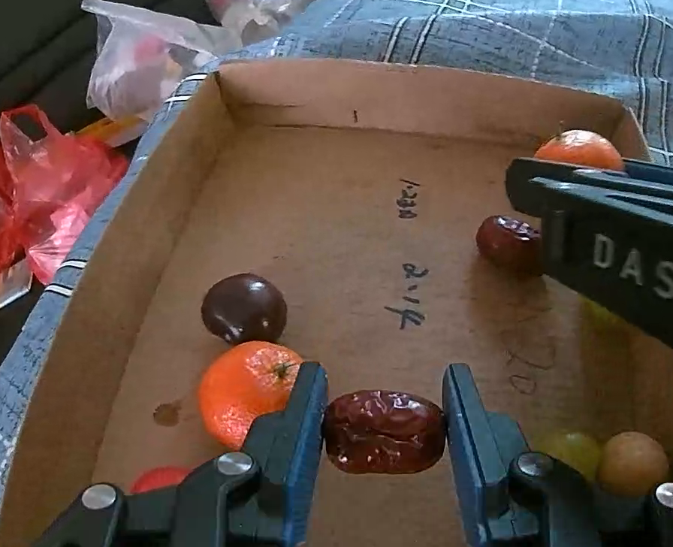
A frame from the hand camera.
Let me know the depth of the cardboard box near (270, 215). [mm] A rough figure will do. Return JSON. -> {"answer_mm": 194}
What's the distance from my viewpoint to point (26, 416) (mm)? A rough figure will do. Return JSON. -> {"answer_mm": 117}
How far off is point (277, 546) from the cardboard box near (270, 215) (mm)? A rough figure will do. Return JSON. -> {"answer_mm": 146}
